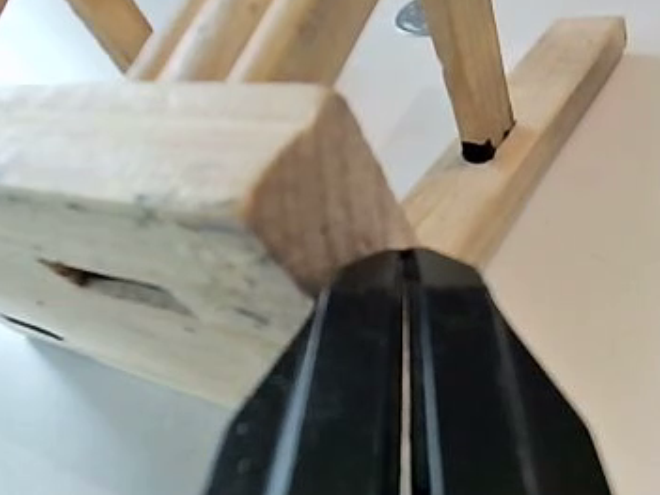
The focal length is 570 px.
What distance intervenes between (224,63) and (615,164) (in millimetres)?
184

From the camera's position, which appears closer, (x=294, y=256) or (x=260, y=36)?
(x=294, y=256)

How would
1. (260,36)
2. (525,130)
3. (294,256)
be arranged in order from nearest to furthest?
(294,256) → (260,36) → (525,130)

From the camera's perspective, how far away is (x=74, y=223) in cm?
9.8

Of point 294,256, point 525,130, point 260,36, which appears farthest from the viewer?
point 525,130

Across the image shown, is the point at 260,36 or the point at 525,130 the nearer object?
the point at 260,36

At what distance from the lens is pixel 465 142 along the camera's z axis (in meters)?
0.235

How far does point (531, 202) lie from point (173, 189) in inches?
7.49

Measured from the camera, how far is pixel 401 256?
0.089 meters

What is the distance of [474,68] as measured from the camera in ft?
0.689

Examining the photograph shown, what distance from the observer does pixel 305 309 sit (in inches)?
3.71

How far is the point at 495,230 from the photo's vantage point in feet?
0.737

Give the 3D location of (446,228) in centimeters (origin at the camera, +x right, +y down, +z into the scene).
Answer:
(4.6, -0.7, 22.1)

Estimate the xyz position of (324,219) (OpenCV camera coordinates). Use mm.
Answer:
(-1, -4, 88)

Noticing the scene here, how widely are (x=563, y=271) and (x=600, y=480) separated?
0.537 feet

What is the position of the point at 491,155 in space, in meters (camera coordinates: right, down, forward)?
(0.068, -0.039, 0.235)

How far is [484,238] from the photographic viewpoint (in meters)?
0.219

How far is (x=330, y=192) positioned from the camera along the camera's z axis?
0.286ft

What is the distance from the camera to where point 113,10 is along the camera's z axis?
0.829 feet

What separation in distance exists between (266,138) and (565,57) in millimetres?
236

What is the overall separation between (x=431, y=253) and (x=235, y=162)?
0.106ft

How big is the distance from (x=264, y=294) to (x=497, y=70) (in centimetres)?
16.3
